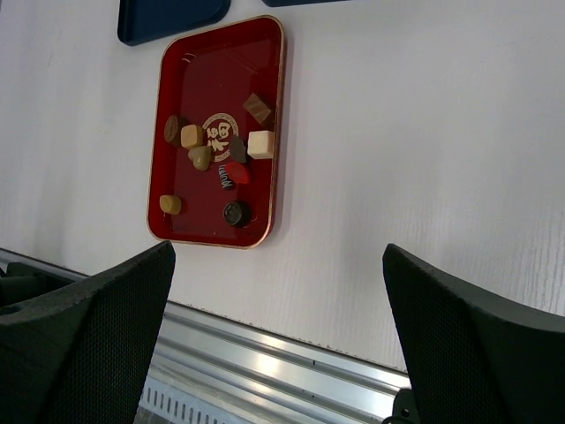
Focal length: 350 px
From where this photo was taken, how far away is pixel column 144, row 29? [cm]
=> roughly 46.2 centimeters
is pixel column 221, row 190 more distant from the lens than pixel column 396, row 161
Yes or no?
=> yes
So which is further, pixel column 147, row 214 or pixel column 257, row 339?
=> pixel column 147, row 214
please estimate depth for pixel column 258, row 238
[cm]
=> roughly 34.3 centimeters
For this image, determine the depth of pixel column 422, row 397. [cm]
=> roughly 10.9 centimeters
If you stretched a string from pixel column 221, row 190 straight to pixel column 144, row 29, how long would it be? [cm]
=> roughly 26.6 centimeters
